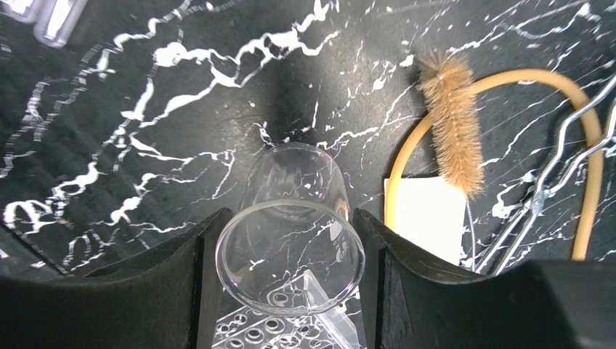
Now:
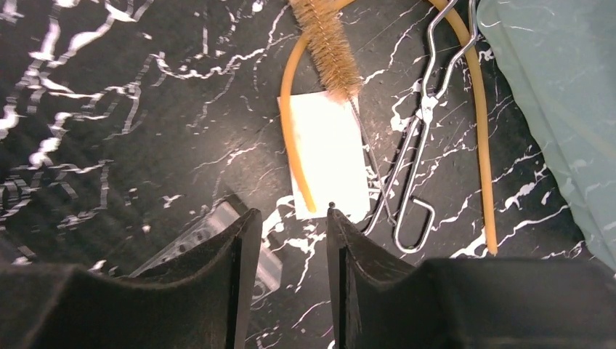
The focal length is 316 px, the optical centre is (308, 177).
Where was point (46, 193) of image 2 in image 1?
[122, 248]
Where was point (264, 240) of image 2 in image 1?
[341, 305]
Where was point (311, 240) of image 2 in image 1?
hidden
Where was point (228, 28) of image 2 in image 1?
[342, 103]
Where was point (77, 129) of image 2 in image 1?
[162, 190]
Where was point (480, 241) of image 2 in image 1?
hidden
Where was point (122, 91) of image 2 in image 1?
[216, 158]
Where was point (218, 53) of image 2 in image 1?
[327, 128]
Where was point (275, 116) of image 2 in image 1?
[376, 195]
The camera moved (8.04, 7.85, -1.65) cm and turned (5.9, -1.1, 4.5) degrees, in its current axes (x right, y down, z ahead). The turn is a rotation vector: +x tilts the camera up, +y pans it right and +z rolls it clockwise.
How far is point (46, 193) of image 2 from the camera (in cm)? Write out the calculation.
In image 1: (122, 248)
Lens distortion: small
With the camera's turn undone = (122, 248) rotated by (-5.9, 1.1, -4.5) degrees = (132, 297)
Parallax in y = 297 - 193 = 104 px
Pixels from centre = 297 - 177 = 120 px
Depth = (focal length * move down - pixels from centre * move ahead) / parallax = (316 * 7.85 - 120 * (-1.65)) / 104 = (2480.6 - (-198)) / 104 = 2678.6 / 104 = 25.8 cm
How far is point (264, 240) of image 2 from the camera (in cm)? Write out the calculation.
In image 1: (341, 305)
Lens distortion: small
With the camera's turn undone = (341, 305) rotated by (-5.9, 1.1, -4.5) degrees = (361, 342)
Parallax in y = 342 - 240 = 102 px
Pixels from centre = 342 - 177 = 165 px
Depth = (focal length * move down - pixels from centre * move ahead) / parallax = (316 * 7.85 - 165 * (-1.65)) / 102 = (2480.6 - (-272.25)) / 102 = 2752.85 / 102 = 27.0 cm
